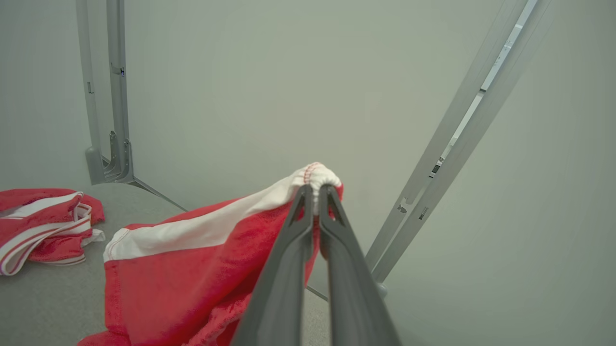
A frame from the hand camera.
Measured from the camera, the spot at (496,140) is 0.440 m away.
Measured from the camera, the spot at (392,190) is 0.552 m away.
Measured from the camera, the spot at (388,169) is 0.541 m away.
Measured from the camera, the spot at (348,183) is 0.586 m away.
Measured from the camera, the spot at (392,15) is 0.438 m away.
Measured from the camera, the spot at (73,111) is 0.715 m away.
